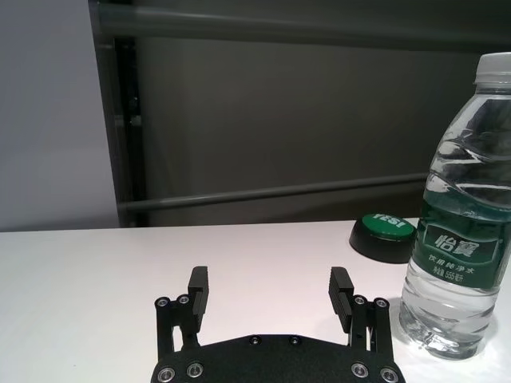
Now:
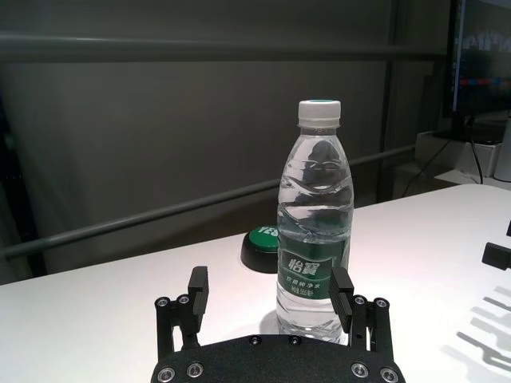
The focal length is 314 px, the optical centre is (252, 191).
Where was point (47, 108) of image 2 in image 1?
[171, 83]
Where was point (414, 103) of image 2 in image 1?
out of view
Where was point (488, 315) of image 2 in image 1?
out of view
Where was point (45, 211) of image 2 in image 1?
[156, 176]
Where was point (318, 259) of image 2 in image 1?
[478, 239]
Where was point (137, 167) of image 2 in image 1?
[240, 145]
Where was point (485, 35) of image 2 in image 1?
out of view
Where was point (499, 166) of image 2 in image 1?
out of view
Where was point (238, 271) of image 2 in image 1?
[348, 252]
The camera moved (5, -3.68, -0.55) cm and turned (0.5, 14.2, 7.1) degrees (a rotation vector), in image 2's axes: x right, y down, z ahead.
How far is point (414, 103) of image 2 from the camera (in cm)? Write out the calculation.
Same point in image 1: out of view, so can't triangulate
Estimated depth ≈ 143.2 cm
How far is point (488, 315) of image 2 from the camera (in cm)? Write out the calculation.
Same point in image 1: out of view, so can't triangulate
Estimated depth ≈ 32.9 cm
